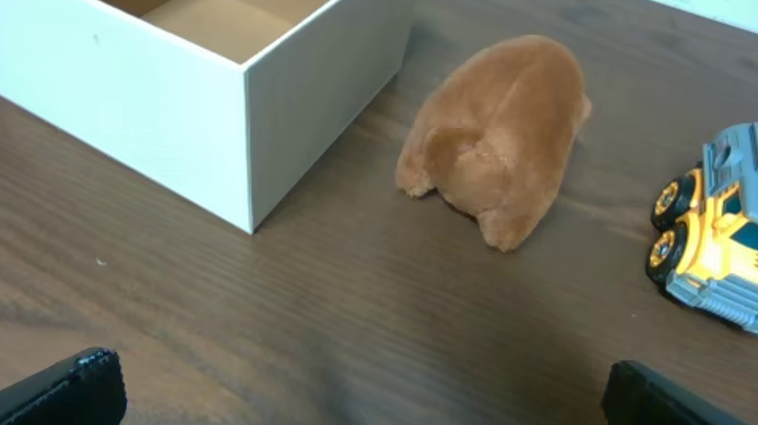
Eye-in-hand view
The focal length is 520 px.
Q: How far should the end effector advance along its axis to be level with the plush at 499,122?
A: 16.6 centimeters
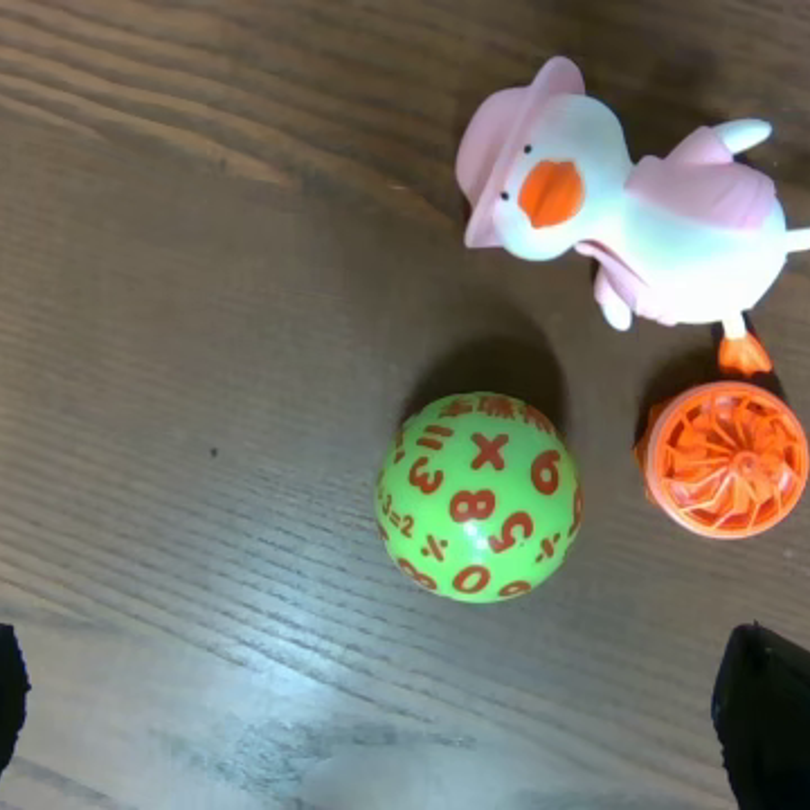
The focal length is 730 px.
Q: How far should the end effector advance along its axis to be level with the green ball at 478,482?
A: 10.5 centimeters
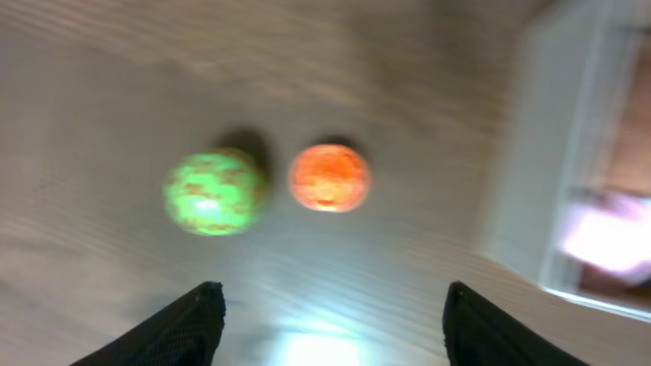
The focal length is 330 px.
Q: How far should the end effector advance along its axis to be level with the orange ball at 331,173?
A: 15.9 centimeters
